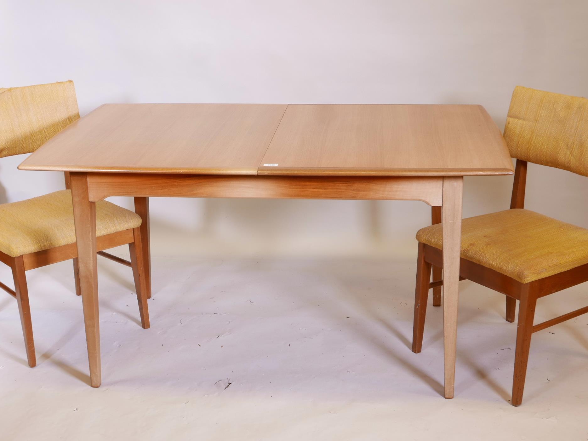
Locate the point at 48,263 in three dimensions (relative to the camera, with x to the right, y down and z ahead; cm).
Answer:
(-90, 16, 226)

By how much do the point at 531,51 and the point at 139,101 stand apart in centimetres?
201

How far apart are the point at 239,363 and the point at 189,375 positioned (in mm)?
190

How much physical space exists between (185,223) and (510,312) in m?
1.79

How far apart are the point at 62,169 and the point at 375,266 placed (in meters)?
1.76

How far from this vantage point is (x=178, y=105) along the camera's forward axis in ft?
8.44

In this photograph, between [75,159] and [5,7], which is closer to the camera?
[75,159]

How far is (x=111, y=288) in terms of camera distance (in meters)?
2.96

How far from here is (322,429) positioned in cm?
196

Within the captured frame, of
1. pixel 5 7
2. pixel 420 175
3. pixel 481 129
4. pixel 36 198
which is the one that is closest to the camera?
pixel 420 175

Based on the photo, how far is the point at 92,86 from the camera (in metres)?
3.28

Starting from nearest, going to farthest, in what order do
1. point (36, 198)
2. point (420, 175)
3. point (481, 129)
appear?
1. point (420, 175)
2. point (481, 129)
3. point (36, 198)

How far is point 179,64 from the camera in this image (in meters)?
3.20

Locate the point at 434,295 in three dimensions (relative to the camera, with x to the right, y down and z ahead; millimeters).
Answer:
(625, 336, 2734)

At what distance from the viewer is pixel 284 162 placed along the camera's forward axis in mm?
1863

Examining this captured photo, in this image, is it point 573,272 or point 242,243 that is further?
point 242,243

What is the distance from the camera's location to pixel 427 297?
2495mm

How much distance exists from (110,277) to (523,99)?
2.08 metres

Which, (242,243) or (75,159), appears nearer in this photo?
(75,159)

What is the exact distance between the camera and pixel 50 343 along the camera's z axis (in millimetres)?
2484

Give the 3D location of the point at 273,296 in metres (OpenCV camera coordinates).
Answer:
(-0.10, 0.35, 2.86)

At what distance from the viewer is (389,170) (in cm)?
179

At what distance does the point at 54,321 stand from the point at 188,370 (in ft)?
2.46
